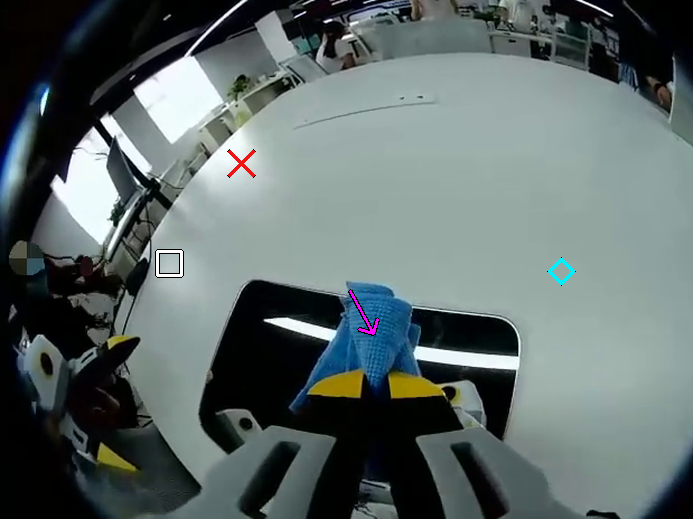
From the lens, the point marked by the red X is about 17.6 in away.
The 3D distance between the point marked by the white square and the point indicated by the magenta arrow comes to 16.8 in.
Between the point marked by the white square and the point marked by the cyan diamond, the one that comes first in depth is the point marked by the cyan diamond.
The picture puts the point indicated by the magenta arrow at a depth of 3.9 in.
